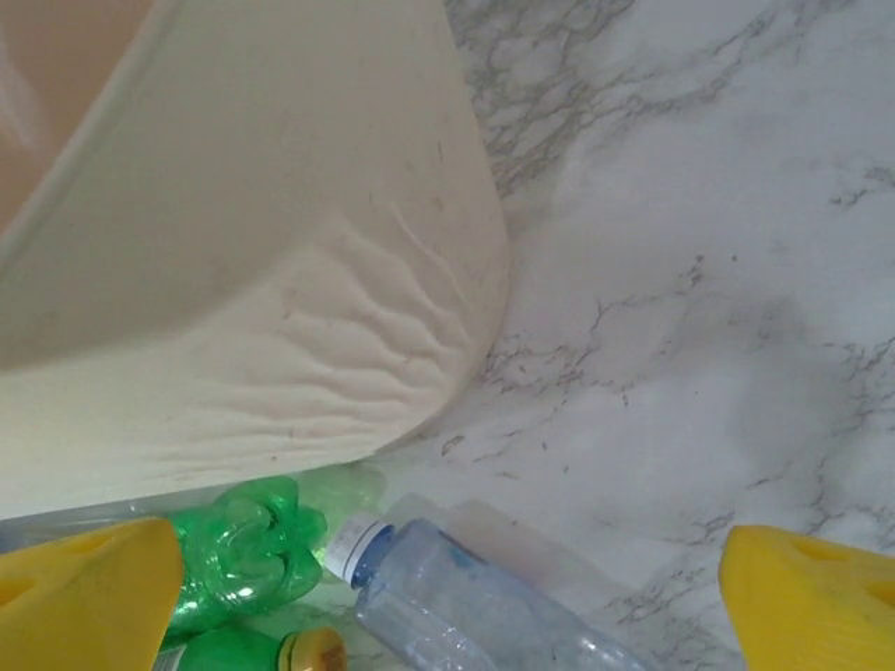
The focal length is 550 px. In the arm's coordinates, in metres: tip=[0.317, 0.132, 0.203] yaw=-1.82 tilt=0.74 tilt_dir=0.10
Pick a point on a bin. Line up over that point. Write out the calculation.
Bin: at (281, 280)
Spot straight below the gripper: (568, 506)
Offset right in the picture ≈ -0.032 m
Offset up in the picture ≈ 0.050 m
Picture right, in the arm's axes = (cos(yaw), sin(yaw)) = (cos(-1.82), sin(-1.82)) = (-0.247, -0.969)
Picture up, in the arm's axes = (-sin(yaw), cos(yaw)) = (0.969, -0.247)
Move = offset right × picture right + offset up × picture up = -0.032 × (-0.247, -0.969) + 0.050 × (0.969, -0.247) = (0.056, 0.019) m
Goal = tip + move = (0.317, 0.132) + (0.056, 0.019) = (0.373, 0.151) m
Distance to move = √(0.056² + 0.019²) = 0.059 m
Lined up before moving (within 0.02 m)? 0.059 ≥ 0.02, so no
